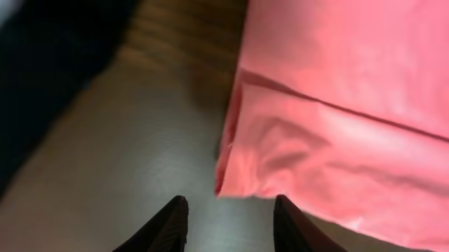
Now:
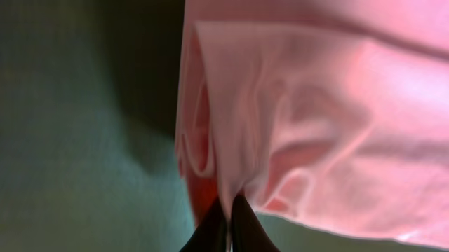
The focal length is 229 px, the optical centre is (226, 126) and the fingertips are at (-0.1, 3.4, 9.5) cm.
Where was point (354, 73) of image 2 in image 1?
[315, 121]
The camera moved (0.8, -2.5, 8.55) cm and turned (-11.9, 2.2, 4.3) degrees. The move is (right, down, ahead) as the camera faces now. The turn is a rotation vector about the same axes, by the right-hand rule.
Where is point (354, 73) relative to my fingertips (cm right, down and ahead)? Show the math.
Same point in image 1: (315, 121)
Lens distortion: small
Without the rotation = (315, 121) rotated by (11.9, -2.2, -4.3) degrees = (305, 66)
Disparity in x = 305 - 354 = -49 px
Pixels from centre = 305 - 226 = 79 px
Depth = (focal length * move right - pixels from centre * move ahead) / disparity = (229 * 0.8 - 79 * 8.55) / (-49) = (183.2 - 675.45) / (-49) = -492.25 / (-49) = 10.0 cm
Right of the camera = (x - centre x) * depth / focal length = (354 - 226) * 10.0 / 229 = 5.6 cm
Down from the camera = (y - centre y) * depth / focal length = (73 - 126) * 10.0 / 229 = -2.3 cm
From the fingertips = (right, down, depth) - fingertips = (5.6, -2.3, 10.0) - (-0.1, 3.4, 9.5) = (5.7, -5.7, 0.5) cm
Between the fingers? no
